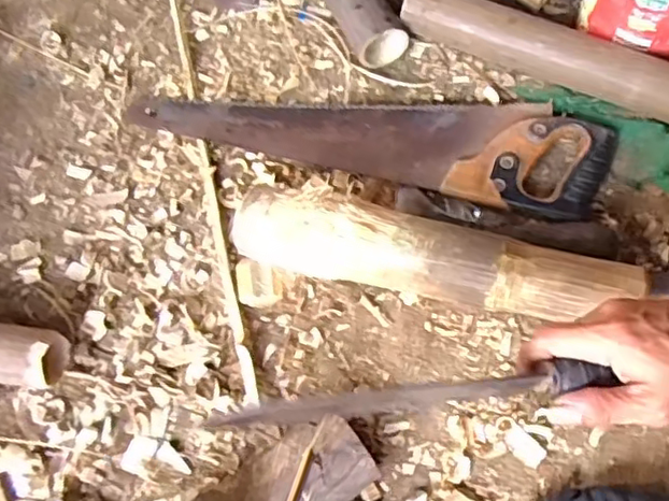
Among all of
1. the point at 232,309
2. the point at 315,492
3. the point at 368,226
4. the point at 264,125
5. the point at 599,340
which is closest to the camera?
the point at 599,340

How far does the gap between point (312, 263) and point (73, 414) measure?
0.807ft

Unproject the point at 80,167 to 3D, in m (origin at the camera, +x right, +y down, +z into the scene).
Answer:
(-0.262, -0.088, 0.732)

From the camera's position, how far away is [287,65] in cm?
76.3

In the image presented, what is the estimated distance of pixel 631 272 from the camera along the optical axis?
548mm

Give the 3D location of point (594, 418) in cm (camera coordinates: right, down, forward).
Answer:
(15.2, 9.9, 38.6)

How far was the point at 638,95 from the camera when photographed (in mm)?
657

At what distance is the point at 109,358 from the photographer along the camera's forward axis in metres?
0.64

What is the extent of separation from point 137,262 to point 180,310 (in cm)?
7.3

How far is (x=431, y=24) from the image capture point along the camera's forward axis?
0.72 metres

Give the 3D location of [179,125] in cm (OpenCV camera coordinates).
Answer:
(-16.4, -13.5, 73.7)

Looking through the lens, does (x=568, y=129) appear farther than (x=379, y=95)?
No

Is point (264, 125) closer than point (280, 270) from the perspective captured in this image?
No

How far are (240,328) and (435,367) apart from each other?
18.4 cm

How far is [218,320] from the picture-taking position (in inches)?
25.65

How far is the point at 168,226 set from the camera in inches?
27.38

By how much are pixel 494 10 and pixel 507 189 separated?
0.647ft

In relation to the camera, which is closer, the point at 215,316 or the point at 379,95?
the point at 215,316

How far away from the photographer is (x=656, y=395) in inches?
14.60

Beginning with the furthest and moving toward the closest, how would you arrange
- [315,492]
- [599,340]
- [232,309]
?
[232,309] > [315,492] > [599,340]

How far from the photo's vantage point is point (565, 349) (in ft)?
1.30

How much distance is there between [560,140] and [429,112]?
0.461 feet

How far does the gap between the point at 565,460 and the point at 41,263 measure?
51.9 cm
